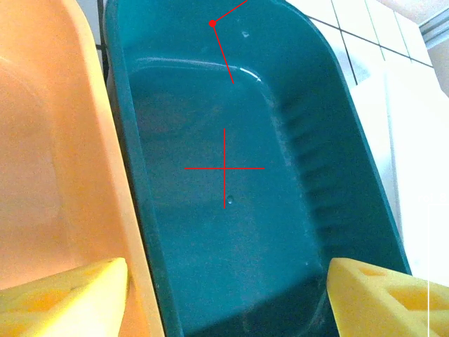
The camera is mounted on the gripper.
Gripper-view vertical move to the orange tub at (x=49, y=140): up
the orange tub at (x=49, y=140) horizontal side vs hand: left
